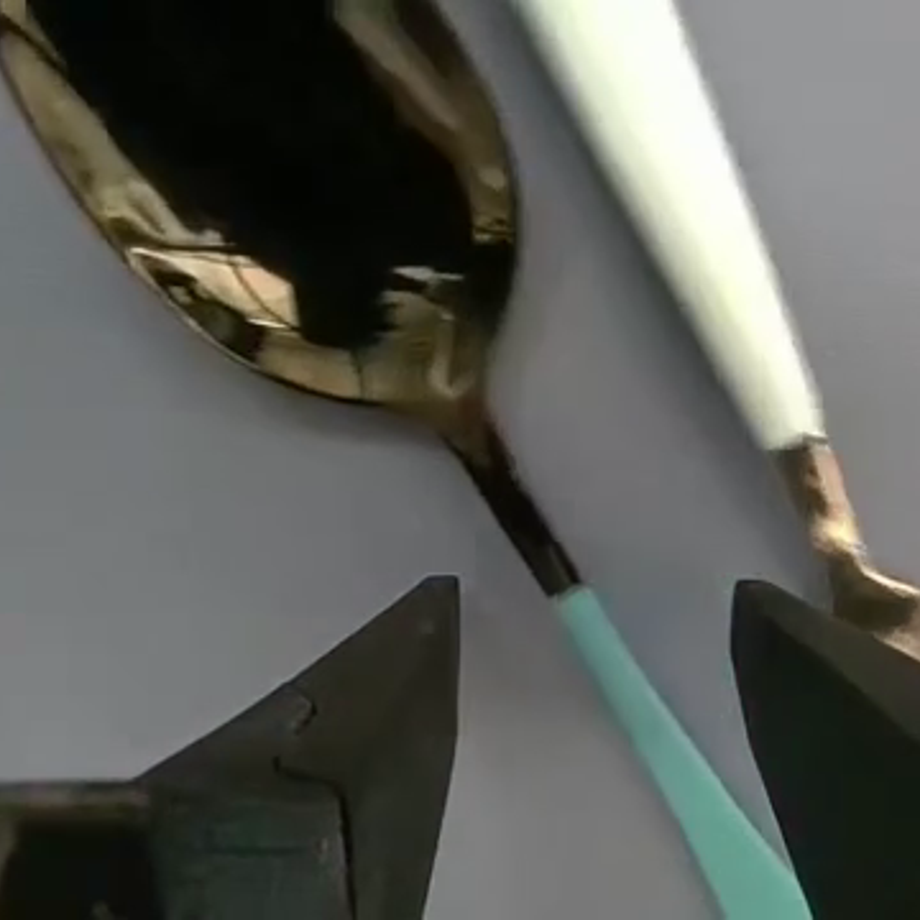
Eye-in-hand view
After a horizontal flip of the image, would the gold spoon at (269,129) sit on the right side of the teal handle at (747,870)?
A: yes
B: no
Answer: A
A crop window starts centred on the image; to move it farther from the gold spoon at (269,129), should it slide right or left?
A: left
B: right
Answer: B
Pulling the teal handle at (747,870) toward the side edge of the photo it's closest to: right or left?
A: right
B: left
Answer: A
